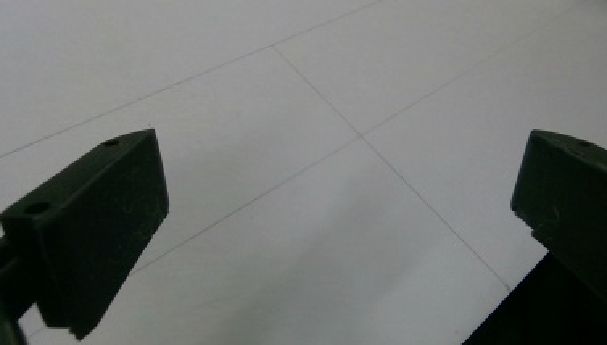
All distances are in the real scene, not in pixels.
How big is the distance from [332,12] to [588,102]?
7.45 inches

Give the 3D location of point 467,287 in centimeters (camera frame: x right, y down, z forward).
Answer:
(7.7, 5.4, 15.9)

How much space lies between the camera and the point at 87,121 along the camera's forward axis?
0.642ft

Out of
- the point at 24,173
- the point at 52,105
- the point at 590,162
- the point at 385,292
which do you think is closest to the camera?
the point at 590,162

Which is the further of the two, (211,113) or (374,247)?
(211,113)

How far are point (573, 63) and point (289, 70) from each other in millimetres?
210

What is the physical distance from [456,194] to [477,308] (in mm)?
59

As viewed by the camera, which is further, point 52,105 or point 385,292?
point 52,105

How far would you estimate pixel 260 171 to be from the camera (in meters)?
0.19

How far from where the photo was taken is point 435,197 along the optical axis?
18.3cm

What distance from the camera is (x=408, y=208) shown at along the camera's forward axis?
17.9 centimetres

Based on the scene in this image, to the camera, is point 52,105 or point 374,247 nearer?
point 374,247

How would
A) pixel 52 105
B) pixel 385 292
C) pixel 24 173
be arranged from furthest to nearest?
pixel 52 105
pixel 24 173
pixel 385 292

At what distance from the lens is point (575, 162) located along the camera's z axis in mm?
66

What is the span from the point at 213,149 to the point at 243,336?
0.10 metres

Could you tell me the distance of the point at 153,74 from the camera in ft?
0.71

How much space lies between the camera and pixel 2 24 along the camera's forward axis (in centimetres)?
23.1

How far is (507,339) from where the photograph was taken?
14.8 cm

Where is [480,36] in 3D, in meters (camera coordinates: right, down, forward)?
(0.133, -0.102, 0.256)

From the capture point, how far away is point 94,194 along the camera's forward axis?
0.07m

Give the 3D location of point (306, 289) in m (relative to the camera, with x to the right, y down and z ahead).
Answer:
(0.002, 0.052, 0.155)

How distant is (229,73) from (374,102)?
0.304 ft
